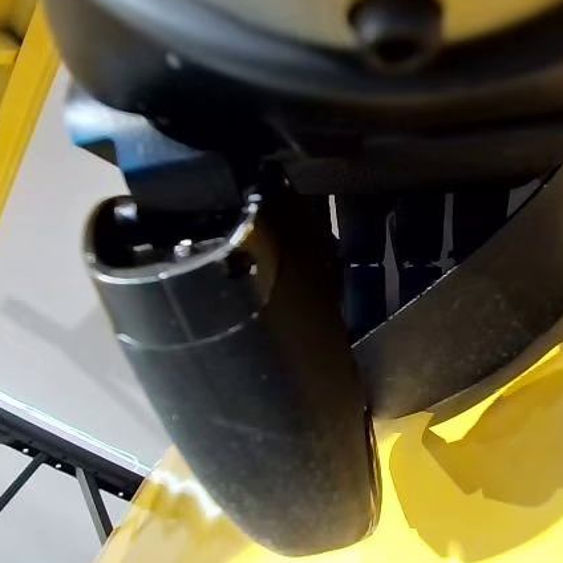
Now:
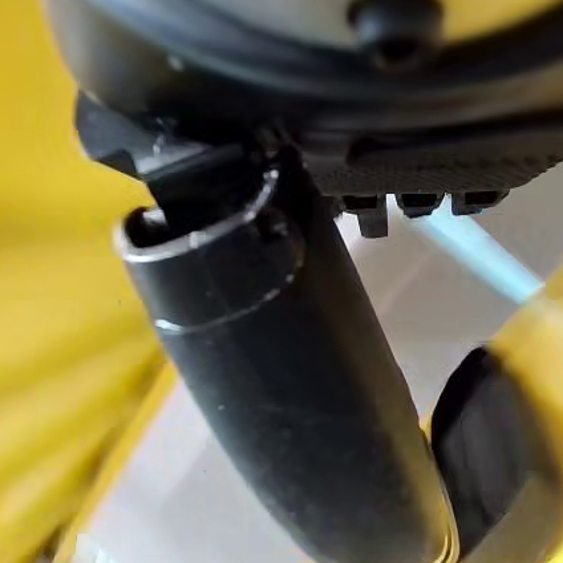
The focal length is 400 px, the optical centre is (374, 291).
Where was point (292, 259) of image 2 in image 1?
on the gripper
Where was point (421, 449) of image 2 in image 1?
on the gripper
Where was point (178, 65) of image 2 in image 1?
on the gripper
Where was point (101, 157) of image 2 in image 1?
on the gripper
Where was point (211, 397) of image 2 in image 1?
on the gripper
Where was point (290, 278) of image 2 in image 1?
on the gripper
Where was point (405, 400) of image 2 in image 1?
on the gripper
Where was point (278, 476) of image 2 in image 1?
on the gripper
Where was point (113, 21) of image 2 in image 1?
on the gripper
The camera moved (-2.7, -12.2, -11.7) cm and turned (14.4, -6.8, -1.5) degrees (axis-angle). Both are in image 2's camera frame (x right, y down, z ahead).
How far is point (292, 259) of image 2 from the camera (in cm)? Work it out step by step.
Match in image 1: it moves with the camera, so can't triangulate
Depth by eye ~ 6.4 cm
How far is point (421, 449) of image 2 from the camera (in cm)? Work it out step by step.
Match in image 1: it moves with the camera, so can't triangulate
Depth by eye ~ 9.8 cm
